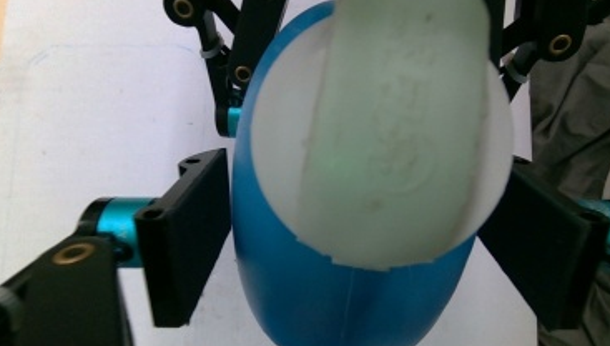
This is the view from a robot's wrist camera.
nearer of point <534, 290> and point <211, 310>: Point <534, 290>
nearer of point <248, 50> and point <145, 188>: Point <248, 50>
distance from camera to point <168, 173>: 13.1 in
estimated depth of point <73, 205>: 13.1 in
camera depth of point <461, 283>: 12.3 in
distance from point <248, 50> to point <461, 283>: 11.4 in
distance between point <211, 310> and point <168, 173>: 5.0 in
